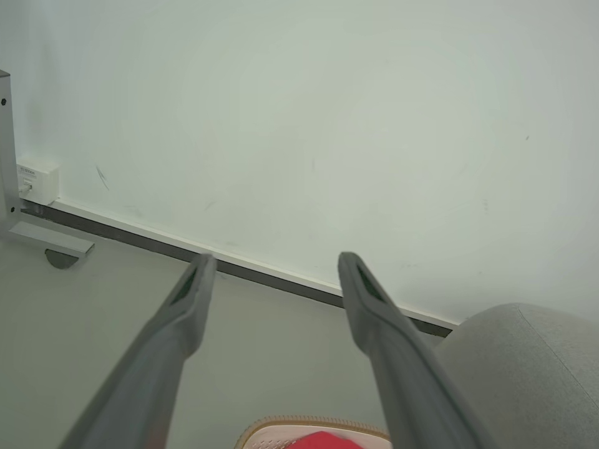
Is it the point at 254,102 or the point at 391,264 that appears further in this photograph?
the point at 391,264

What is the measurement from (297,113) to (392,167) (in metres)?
0.247

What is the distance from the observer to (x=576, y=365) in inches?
19.54

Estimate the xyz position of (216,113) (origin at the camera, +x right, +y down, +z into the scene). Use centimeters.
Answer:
(-17.5, -23.6, 64.0)

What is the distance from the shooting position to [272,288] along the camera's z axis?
34.29 inches

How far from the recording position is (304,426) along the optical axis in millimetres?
431

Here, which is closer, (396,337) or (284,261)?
(396,337)

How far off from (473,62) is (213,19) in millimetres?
507

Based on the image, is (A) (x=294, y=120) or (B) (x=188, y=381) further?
(A) (x=294, y=120)

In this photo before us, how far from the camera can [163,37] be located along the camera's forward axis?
1.857 feet

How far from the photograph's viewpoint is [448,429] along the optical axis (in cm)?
5.3

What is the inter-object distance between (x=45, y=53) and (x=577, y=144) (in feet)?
3.774

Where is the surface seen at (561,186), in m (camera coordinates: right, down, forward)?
(0.619, -0.091, 0.759)

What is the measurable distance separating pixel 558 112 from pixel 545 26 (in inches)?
7.04

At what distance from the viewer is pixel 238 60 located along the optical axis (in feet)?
1.955

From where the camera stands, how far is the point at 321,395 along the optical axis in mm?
646

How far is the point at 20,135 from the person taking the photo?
62.6 centimetres

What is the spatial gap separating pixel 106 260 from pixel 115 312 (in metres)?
0.165

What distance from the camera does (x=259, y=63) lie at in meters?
0.601

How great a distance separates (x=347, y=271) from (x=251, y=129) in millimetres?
616

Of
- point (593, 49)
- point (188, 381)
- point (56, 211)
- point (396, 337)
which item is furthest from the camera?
point (56, 211)

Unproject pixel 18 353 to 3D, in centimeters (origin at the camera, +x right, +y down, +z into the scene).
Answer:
(-48.3, 22.2, 45.3)

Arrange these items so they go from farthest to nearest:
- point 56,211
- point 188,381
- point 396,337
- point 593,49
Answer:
point 56,211, point 593,49, point 188,381, point 396,337
